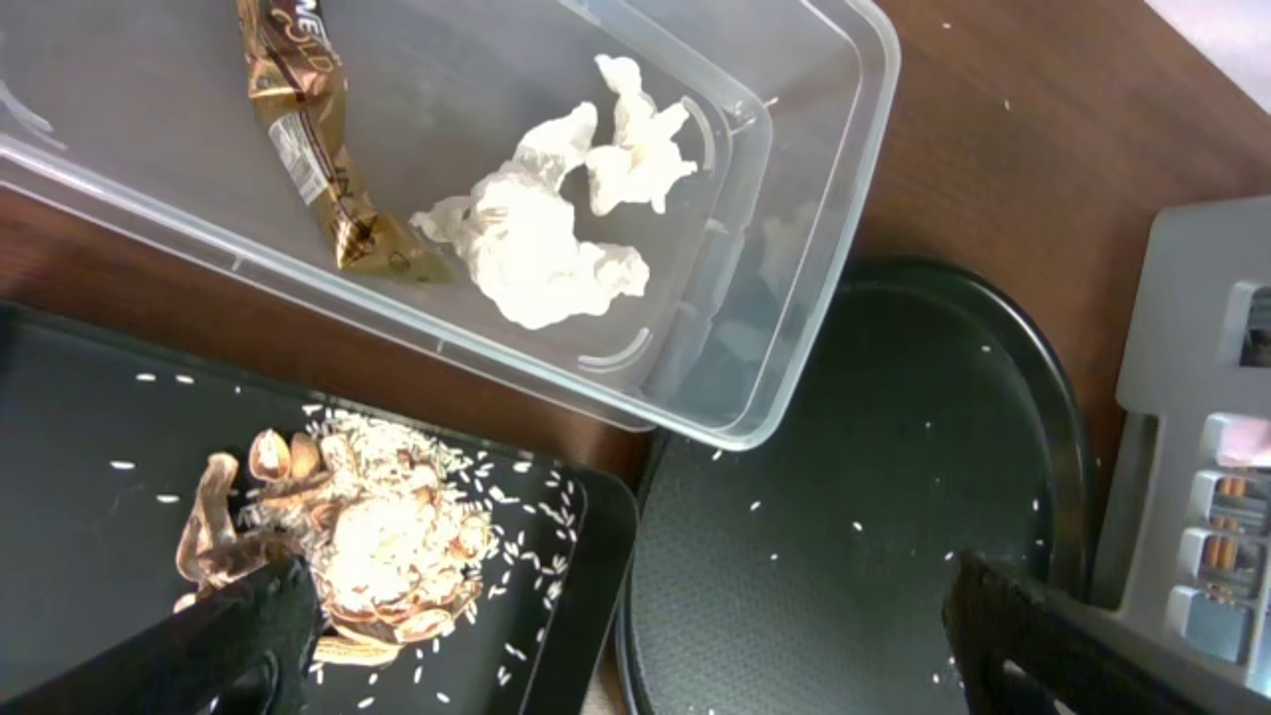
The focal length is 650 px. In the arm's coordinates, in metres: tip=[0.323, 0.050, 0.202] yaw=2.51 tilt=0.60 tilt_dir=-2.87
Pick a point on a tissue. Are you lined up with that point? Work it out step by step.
Tissue: pixel (557, 219)
Going straight down, the gripper lands at: (451, 433)
Offset right in the picture ~ 0.034 m
Offset up in the picture ~ 0.091 m
Picture right, in the arm's axes = (cos(yaw), sin(yaw)) = (cos(2.51), sin(2.51)) = (-0.807, 0.590)
Picture up, in the arm's axes = (-sin(yaw), cos(yaw)) = (-0.590, -0.807)
Move = offset right * picture right + offset up * picture up = 0.034 * (-0.807, 0.590) + 0.091 * (-0.590, -0.807) = (-0.081, -0.053) m
Target = tip + move = (0.323, 0.050) + (-0.081, -0.053) = (0.242, -0.003) m
Distance to move = sqrt((-0.081)**2 + (-0.053)**2) = 0.097 m
Lined up (within 0.02 m)? 0.097 >= 0.02, so no
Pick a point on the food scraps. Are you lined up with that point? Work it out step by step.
Food scraps: pixel (358, 547)
Going straight down, the gripper lands at: (451, 433)
Offset right in the picture ~ -0.038 m
Offset up in the picture ~ -0.045 m
Picture right, in the arm's axes = (cos(yaw), sin(yaw)) = (cos(2.51), sin(2.51)) = (-0.807, 0.590)
Picture up, in the arm's axes = (-sin(yaw), cos(yaw)) = (-0.590, -0.807)
Move = offset right * picture right + offset up * picture up = -0.038 * (-0.807, 0.590) + (-0.045) * (-0.590, -0.807) = (0.057, 0.014) m
Target = tip + move = (0.323, 0.050) + (0.057, 0.014) = (0.380, 0.064) m
Distance to move = sqrt(0.057**2 + 0.014**2) = 0.059 m
Lined up (within 0.02 m)? 0.059 >= 0.02, so no
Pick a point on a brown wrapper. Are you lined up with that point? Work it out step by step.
Brown wrapper: pixel (318, 138)
Going straight down, the gripper lands at: (451, 433)
Offset right in the picture ~ -0.054 m
Offset up in the picture ~ 0.114 m
Picture right, in the arm's axes = (cos(yaw), sin(yaw)) = (cos(2.51), sin(2.51)) = (-0.807, 0.590)
Picture up, in the arm's axes = (-sin(yaw), cos(yaw)) = (-0.590, -0.807)
Move = offset right * picture right + offset up * picture up = -0.054 * (-0.807, 0.590) + 0.114 * (-0.590, -0.807) = (-0.024, -0.124) m
Target = tip + move = (0.323, 0.050) + (-0.024, -0.124) = (0.299, -0.074) m
Distance to move = sqrt((-0.024)**2 + (-0.124)**2) = 0.126 m
Lined up (within 0.02 m)? 0.126 >= 0.02, so no
